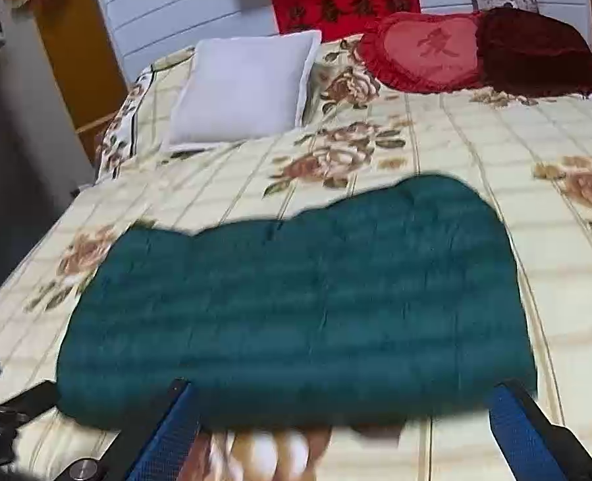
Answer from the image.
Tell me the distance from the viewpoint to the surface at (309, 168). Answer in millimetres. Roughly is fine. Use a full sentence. From the lens, the surface at (309, 168) is about 771 mm away.
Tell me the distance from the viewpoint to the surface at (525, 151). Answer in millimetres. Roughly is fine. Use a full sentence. From the lens, the surface at (525, 151) is about 617 mm away.
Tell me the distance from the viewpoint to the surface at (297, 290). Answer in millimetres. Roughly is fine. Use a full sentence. From the lens, the surface at (297, 290) is about 333 mm away.
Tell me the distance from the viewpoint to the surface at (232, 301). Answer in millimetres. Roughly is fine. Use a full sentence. From the lens, the surface at (232, 301) is about 339 mm away.
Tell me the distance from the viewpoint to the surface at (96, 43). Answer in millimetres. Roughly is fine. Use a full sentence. From the lens, the surface at (96, 43) is about 1334 mm away.
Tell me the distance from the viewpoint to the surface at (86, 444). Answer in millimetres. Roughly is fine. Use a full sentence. From the lens, the surface at (86, 444) is about 358 mm away.
